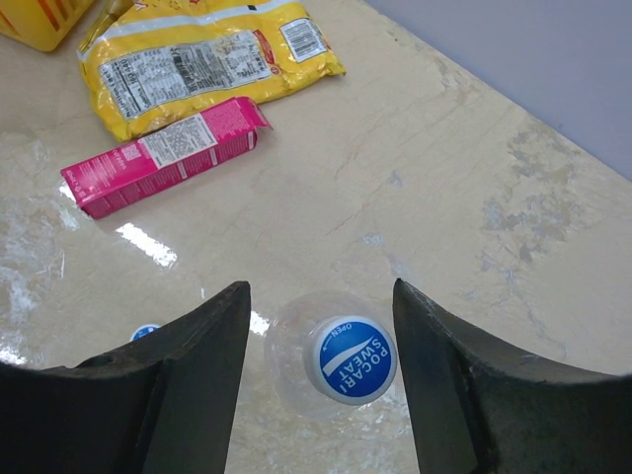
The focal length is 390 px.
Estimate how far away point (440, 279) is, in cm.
37.3
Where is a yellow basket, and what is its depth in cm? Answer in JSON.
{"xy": [38, 24], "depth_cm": 32.5}
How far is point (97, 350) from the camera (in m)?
0.30
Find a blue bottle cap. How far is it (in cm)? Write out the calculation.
Position in the image: (350, 355)
Edges: (304, 360), (396, 360)
Apparent span = 396 - 304 = 92 px
Real span ~ 3.0 cm
Distance from the camera = focal length * real span / apparent span = 390 * 3.0 / 92 = 12.7 cm
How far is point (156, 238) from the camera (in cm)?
33.4
